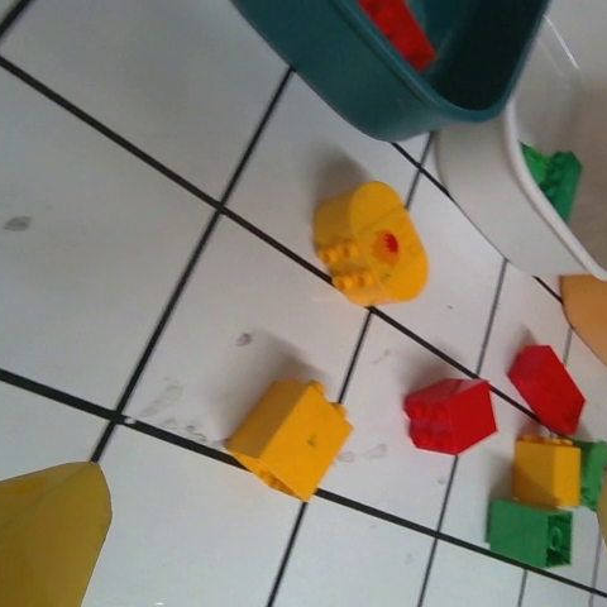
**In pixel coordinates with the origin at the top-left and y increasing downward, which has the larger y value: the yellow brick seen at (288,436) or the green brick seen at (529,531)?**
the green brick

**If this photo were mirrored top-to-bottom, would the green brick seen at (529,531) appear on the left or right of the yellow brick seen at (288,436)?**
right

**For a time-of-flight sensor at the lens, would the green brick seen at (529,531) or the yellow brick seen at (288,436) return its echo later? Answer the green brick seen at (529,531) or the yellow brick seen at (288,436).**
the green brick

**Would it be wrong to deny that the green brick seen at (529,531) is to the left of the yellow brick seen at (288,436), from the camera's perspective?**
no

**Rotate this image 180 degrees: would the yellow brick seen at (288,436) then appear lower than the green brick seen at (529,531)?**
yes

